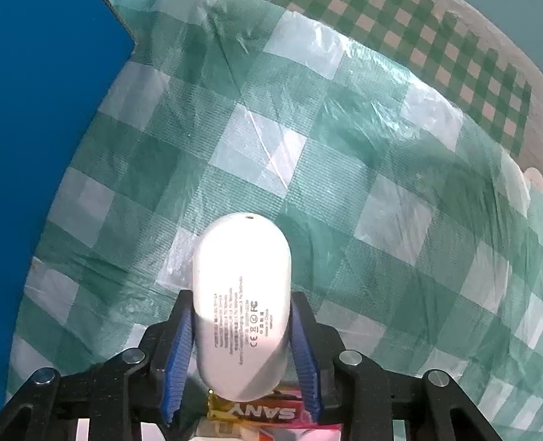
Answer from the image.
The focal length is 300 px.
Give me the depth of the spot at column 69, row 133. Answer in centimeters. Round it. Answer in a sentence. In camera coordinates, the spot at column 69, row 133 has a depth of 11 cm.
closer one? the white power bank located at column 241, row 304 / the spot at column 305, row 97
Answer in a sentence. Comparing the white power bank located at column 241, row 304 and the spot at column 305, row 97, the smaller distance from the camera belongs to the white power bank located at column 241, row 304.
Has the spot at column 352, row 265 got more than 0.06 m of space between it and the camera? yes
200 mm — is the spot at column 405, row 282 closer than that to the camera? yes
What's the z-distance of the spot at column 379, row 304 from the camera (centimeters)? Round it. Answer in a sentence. The camera sees the spot at column 379, row 304 at a depth of 13 cm.
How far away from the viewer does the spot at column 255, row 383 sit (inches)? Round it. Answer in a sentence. The camera is separated from the spot at column 255, row 383 by 4 in.
